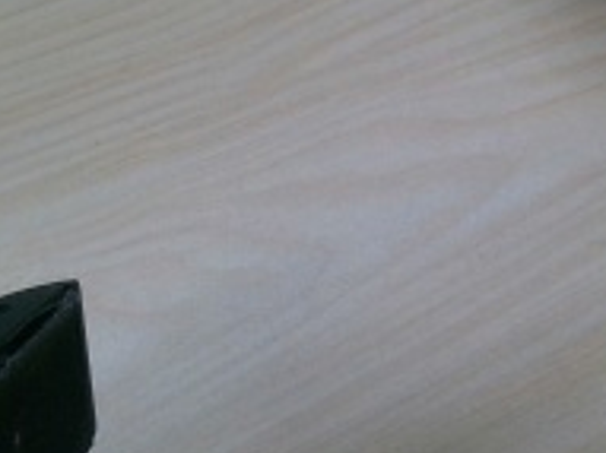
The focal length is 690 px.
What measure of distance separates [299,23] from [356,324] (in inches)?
3.92

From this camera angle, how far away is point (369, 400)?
0.160 m

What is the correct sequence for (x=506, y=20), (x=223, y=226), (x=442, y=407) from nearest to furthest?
(x=442, y=407) < (x=223, y=226) < (x=506, y=20)

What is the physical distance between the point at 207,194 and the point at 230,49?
5.1 cm

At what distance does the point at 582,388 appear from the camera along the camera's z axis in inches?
6.18

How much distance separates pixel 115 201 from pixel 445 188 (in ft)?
0.294

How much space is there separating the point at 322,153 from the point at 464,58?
2.11 inches

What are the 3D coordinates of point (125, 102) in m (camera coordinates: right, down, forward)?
(-0.051, -0.036, 0.208)

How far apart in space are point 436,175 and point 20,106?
0.122m

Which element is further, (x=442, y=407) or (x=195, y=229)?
(x=195, y=229)

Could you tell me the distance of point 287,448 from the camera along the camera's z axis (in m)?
0.157

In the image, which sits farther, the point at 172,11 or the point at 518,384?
the point at 172,11

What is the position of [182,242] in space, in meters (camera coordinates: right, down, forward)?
(-0.031, 0.004, 0.185)

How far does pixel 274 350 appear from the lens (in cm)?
16.9

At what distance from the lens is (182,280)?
7.07 inches

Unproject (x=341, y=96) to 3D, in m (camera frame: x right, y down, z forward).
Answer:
(0.012, -0.038, 0.203)

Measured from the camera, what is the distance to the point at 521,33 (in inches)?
8.21

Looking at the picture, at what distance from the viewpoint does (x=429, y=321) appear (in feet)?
0.552

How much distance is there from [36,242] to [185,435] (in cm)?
6.8

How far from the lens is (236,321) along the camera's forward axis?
17.3cm

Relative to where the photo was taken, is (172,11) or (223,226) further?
(172,11)

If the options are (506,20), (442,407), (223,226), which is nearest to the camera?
(442,407)

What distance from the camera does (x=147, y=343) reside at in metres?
0.172
